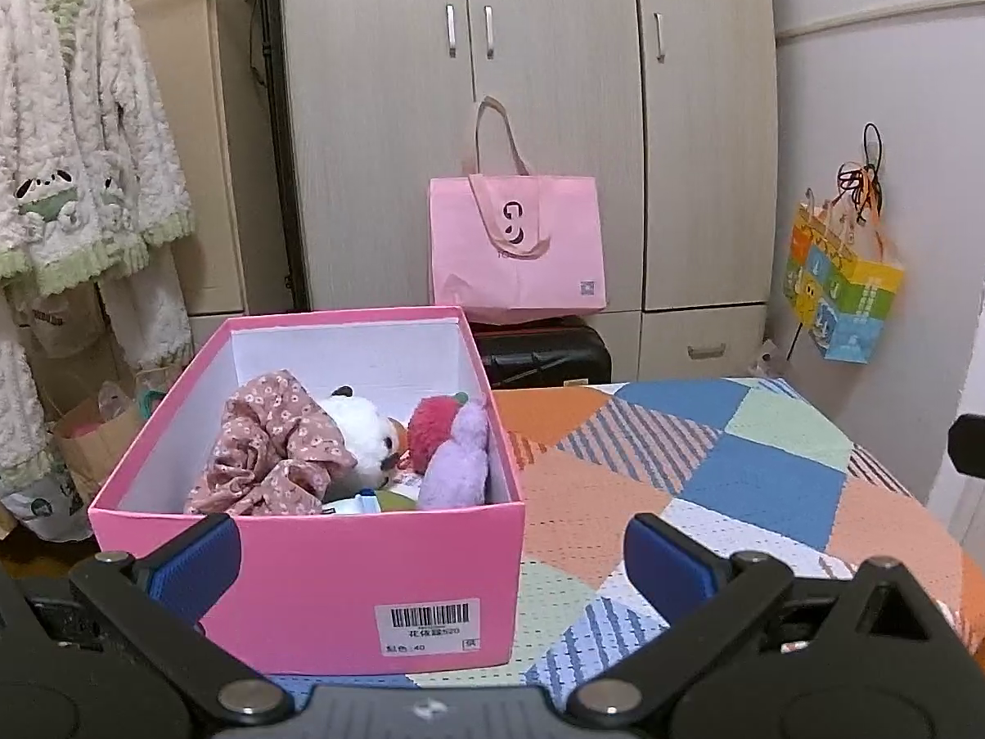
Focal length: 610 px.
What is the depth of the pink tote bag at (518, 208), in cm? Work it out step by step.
Actual size ~ 31.3 cm
Edges: (430, 214), (598, 204)
Size in the image = sqrt((598 - 430)**2 + (214 - 204)**2) = 168 px
Distance = focal length * actual size / size in the image = 610 * 31.3 / 168 = 113.6 cm
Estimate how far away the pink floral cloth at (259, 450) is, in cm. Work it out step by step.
Actual size ~ 7.1 cm
Edges: (219, 434), (331, 479)
Size in the image = sqrt((331 - 219)**2 + (479 - 434)**2) = 121 px
Distance = focal length * actual size / size in the image = 610 * 7.1 / 121 = 35.8 cm
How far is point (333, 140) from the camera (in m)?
1.090
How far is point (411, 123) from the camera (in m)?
1.089
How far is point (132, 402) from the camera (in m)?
1.153
